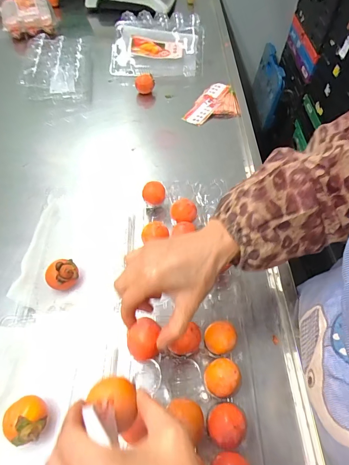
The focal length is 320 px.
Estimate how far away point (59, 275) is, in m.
0.415
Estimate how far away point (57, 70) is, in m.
0.722
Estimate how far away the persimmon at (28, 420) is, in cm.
33.4
